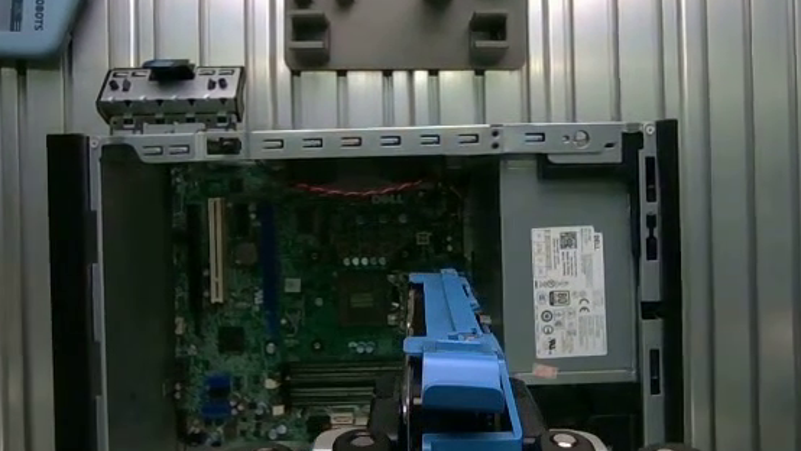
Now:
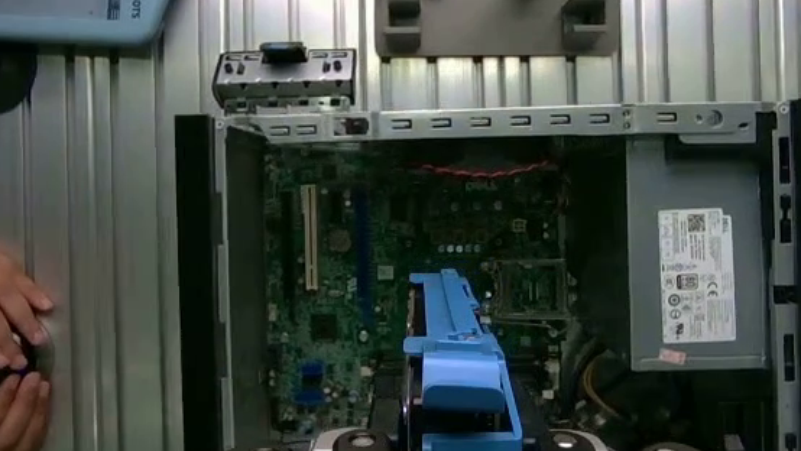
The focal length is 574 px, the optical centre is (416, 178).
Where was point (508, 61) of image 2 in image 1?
[417, 74]
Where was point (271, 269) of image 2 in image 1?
[178, 282]
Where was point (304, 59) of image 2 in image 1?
[191, 77]
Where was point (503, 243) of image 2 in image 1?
[409, 256]
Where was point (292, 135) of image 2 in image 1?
[165, 154]
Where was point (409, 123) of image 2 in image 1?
[281, 143]
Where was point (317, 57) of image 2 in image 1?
[204, 74]
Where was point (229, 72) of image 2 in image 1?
[114, 89]
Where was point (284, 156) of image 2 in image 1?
[191, 170]
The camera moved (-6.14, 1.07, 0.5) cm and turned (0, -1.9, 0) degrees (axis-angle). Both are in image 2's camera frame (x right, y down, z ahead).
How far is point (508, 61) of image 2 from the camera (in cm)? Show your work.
Same point in image 1: (417, 74)
Lens distortion: small
With the camera's turn undone = (417, 74) rotated by (0, 1.9, 0) degrees = (436, 74)
Parallax in x = 436 - 508 = -72 px
Pixels from centre = 436 - 416 = 20 px
Depth = (focal length * move right - pixels from centre * move ahead) / parallax = (574 * (-6.14) - 20 * 0.5) / (-72) = (-3524.36 - 10) / (-72) = -3534.36 / (-72) = 49.1 cm
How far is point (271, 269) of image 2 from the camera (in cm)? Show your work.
Same point in image 1: (178, 282)
Lens distortion: small
With the camera's turn undone = (178, 282) rotated by (0, 1.9, 0) degrees = (200, 281)
Parallax in x = 200 - 271 = -71 px
Pixels from centre = 200 - 416 = -216 px
Depth = (focal length * move right - pixels from centre * move ahead) / parallax = (574 * (-6.14) - (-216) * 0.5) / (-71) = (-3524.36 - (-108)) / (-71) = -3416.36 / (-71) = 48.1 cm
